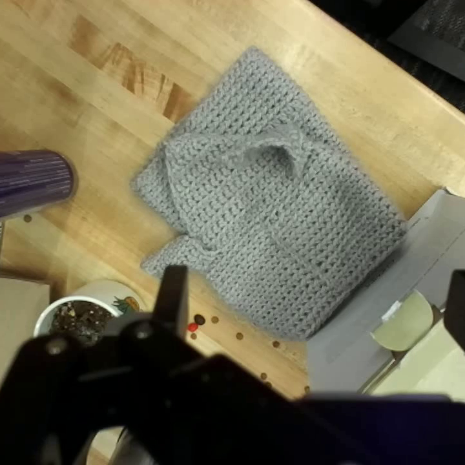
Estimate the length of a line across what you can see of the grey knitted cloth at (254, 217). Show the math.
Physical span ≈ 14.7 cm
Edges: (202, 272), (335, 134)
Apparent span = √((335 − 202)² + (272 − 134)²) = 192 px
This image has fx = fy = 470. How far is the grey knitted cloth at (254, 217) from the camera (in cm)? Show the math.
Depth = focal length × physical span ÷ apparent span = 470 × 14.7 ÷ 192 = 36.0 cm
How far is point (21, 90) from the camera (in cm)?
39.6
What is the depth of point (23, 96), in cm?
39.7
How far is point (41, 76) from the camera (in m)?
0.39
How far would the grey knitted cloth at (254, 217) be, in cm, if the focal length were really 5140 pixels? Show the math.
Depth = focal length × physical span ÷ apparent span = 5140 × 14.7 ÷ 192 = 393.5 cm
